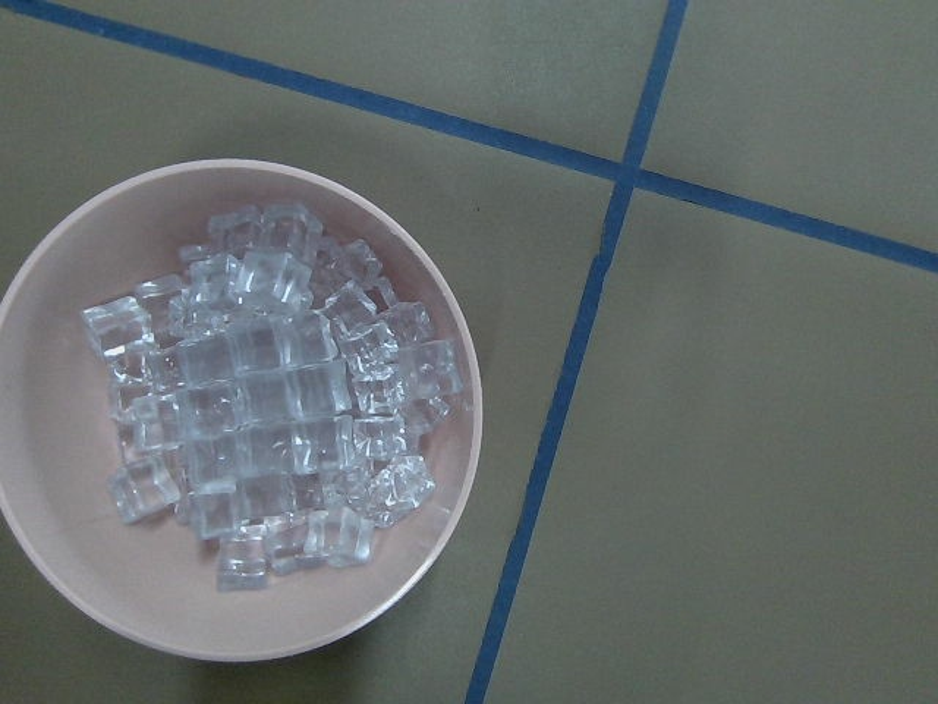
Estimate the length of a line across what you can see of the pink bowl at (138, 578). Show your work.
Physical size: about 20.0 cm
Edges: (241, 160), (241, 660)
Size in the image = 660 - 160 = 500 px
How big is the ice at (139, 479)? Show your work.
Physical size: about 2.7 cm
Edges: (132, 462), (154, 513)
Size in the image = sqrt((154 - 132)^2 + (513 - 462)^2) = 56 px
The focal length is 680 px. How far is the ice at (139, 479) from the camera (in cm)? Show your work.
Distance = focal length * physical size / size in the image = 680 * 2.7 / 56 = 32.8 cm
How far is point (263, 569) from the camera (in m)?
0.320
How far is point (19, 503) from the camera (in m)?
0.276
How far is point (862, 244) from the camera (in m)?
0.361
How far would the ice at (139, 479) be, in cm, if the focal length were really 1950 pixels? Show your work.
Distance = focal length * physical size / size in the image = 1950 * 2.7 / 56 = 94.0 cm
